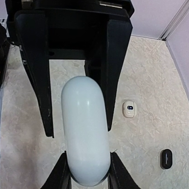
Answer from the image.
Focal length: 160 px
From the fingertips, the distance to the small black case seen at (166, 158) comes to 17.7 in.
